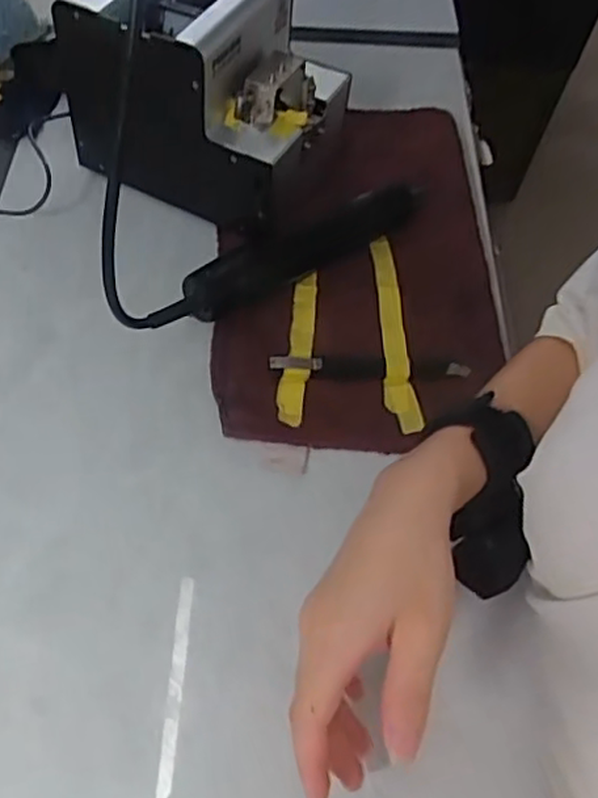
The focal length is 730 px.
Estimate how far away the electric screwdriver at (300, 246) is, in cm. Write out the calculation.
Edge pixels: (186, 303), (416, 191)
True span across the line of sight ~ 19.0 cm
Span in pixels = sqrt((416 - 186)**2 + (303 - 191)**2) = 256 px
Distance = focal length * true span / span in pixels = 730 * 19.0 / 256 = 54.2 cm
